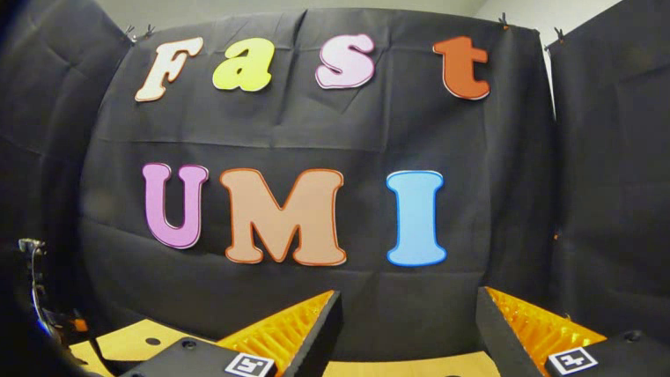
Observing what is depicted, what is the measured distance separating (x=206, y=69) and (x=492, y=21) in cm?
108.8

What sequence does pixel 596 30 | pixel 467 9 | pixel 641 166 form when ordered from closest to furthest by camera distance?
pixel 641 166 < pixel 596 30 < pixel 467 9

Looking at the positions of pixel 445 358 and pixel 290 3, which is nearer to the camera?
pixel 445 358

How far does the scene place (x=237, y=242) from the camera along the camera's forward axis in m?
0.774

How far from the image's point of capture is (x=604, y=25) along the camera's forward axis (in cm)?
50.6

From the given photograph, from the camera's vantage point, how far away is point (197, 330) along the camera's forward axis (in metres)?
0.729

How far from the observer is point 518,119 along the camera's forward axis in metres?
0.756

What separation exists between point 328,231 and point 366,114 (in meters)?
0.395

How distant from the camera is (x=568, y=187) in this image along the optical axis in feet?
2.402

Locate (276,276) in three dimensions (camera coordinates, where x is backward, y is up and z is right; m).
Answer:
(-0.761, -0.268, -0.171)

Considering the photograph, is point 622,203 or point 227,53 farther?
point 227,53

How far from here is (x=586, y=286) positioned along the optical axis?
23.17 inches

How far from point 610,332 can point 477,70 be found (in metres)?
1.070

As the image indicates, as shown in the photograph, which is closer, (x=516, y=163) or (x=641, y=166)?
(x=641, y=166)

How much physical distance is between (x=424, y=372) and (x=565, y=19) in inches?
67.44

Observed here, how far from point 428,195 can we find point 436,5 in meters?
2.051

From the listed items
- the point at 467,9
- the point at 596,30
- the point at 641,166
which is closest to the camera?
the point at 641,166

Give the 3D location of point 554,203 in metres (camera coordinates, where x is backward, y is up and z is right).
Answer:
(-0.750, -0.055, 0.704)

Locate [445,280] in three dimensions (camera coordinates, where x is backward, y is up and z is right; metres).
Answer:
(-0.722, -0.290, 0.293)

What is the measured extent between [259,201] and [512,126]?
0.793 m

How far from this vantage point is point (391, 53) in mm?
854

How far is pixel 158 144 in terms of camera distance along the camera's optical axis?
862mm

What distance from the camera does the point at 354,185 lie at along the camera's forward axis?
2.614 feet
